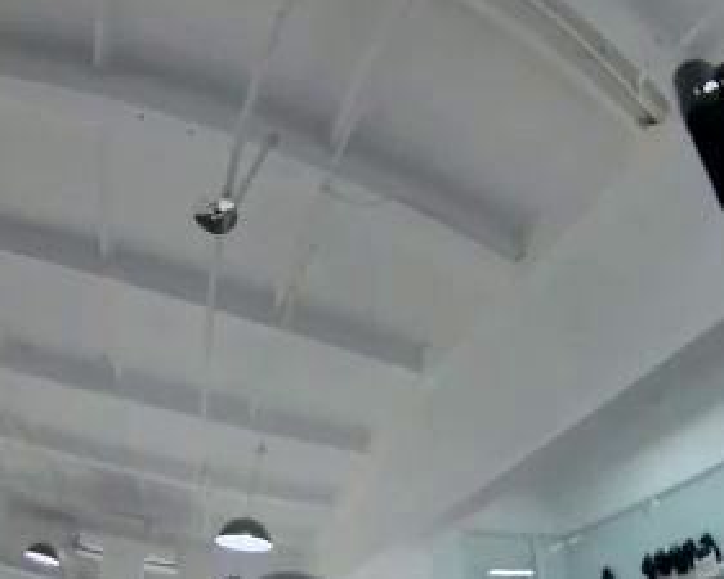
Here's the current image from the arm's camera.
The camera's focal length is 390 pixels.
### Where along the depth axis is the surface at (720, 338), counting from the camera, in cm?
Approximately 104.6cm.

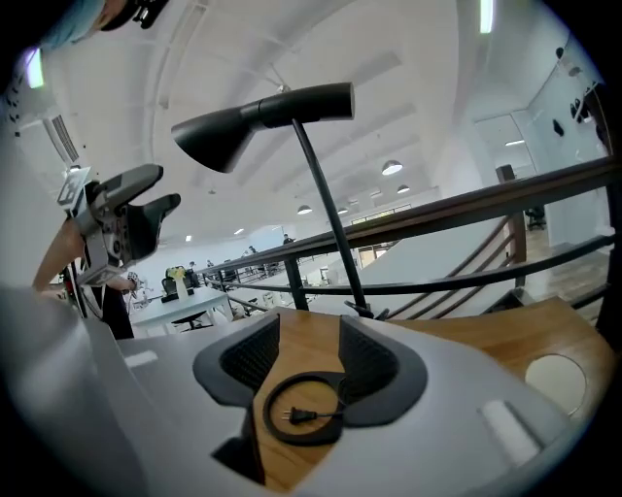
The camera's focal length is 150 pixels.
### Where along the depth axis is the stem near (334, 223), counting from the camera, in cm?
Approximately 15.5cm.

